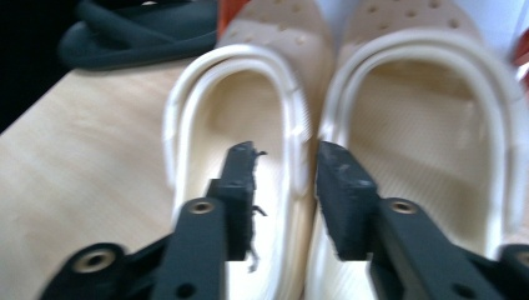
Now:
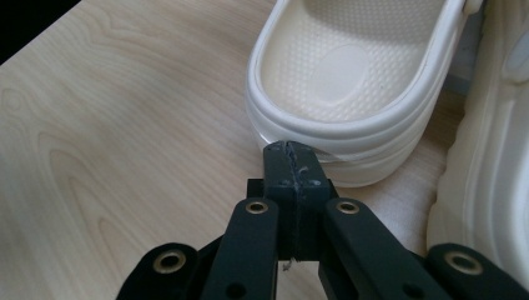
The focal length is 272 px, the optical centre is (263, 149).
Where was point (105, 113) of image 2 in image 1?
[71, 196]
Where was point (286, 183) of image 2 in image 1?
on the gripper
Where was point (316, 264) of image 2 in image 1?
out of view
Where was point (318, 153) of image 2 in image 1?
hidden
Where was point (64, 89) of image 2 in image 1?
[36, 177]
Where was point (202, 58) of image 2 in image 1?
[148, 144]
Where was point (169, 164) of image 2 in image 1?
[123, 237]
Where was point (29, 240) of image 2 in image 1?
out of view
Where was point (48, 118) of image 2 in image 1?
[22, 204]
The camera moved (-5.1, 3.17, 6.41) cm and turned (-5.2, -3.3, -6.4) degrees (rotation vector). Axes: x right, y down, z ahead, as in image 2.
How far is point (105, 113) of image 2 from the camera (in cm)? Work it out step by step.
Same point in image 1: (71, 196)
Lens distortion: small
Without the rotation = (71, 196) rotated by (5.2, 3.3, 6.4) degrees = (92, 150)
Disparity in y = 150 - 113 = 37 px
Pixels from centre = 150 - 149 = 1 px
Depth = (focal length · move down - pixels from centre · move ahead) / disparity = (272 · 3.17 - 1 · 6.41) / 37 = (862.24 - 6.41) / 37 = 855.83 / 37 = 23.1 cm
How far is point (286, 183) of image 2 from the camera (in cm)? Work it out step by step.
Same point in image 1: it moves with the camera, so can't triangulate
Depth ≈ 8.1 cm
